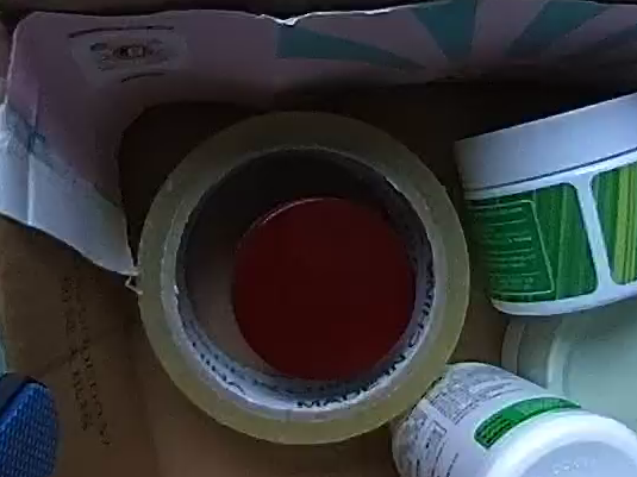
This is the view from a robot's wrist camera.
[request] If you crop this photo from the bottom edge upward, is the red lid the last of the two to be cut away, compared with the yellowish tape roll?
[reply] no
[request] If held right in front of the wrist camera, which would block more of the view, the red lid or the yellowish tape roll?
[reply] the yellowish tape roll
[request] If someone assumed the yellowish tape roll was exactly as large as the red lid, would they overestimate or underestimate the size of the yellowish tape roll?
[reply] underestimate
